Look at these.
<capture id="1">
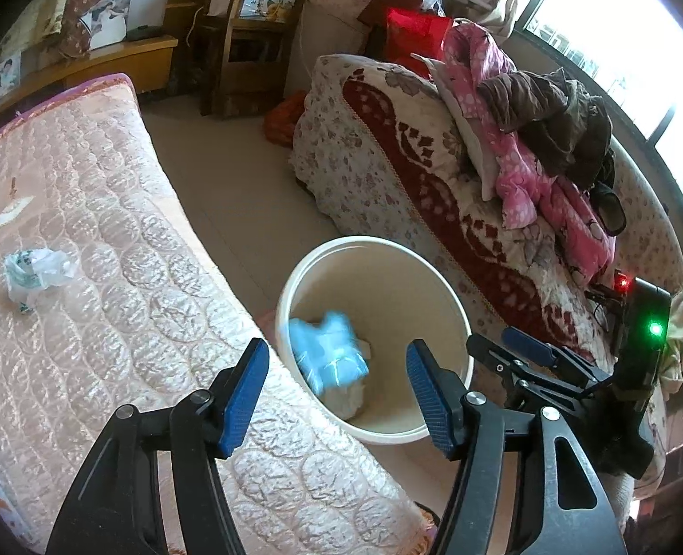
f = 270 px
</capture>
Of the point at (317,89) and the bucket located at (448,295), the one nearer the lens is the bucket located at (448,295).
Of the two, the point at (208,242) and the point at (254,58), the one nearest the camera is the point at (208,242).
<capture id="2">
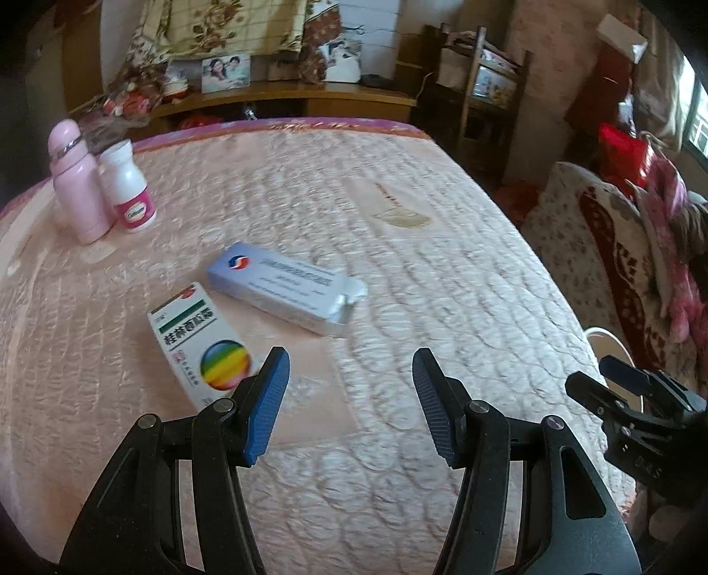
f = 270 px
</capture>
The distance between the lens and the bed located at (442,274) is 25.7 cm.
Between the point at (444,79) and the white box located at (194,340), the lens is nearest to the white box located at (194,340).
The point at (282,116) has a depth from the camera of 113.5 cm.
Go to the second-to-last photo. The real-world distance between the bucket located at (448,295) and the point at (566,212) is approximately 44.4 cm.
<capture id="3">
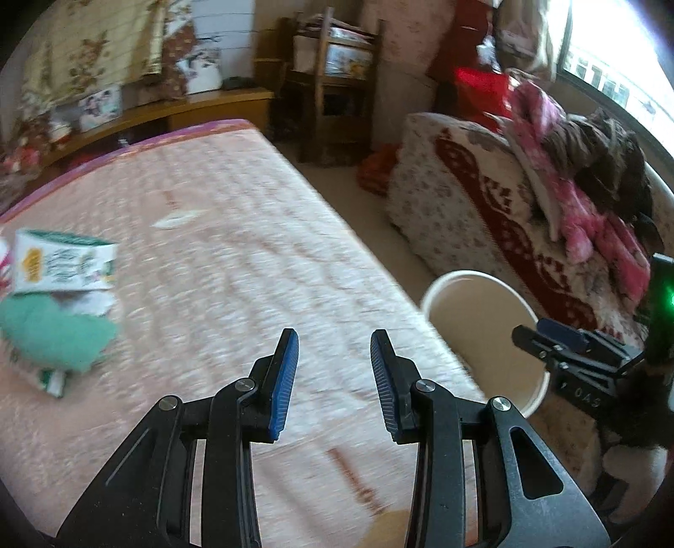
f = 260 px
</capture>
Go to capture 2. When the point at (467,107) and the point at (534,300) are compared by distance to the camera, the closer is the point at (534,300).
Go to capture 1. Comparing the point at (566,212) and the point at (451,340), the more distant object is the point at (566,212).
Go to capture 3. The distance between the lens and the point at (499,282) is 39.4 cm.
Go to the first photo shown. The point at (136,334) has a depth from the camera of 13.0 cm.
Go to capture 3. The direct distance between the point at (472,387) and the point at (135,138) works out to 156.8 cm.
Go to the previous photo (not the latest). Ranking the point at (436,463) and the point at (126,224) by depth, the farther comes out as the point at (126,224).
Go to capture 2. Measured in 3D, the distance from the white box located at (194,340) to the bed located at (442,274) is 22.2 cm.
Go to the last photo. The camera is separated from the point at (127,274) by 20.6 cm.
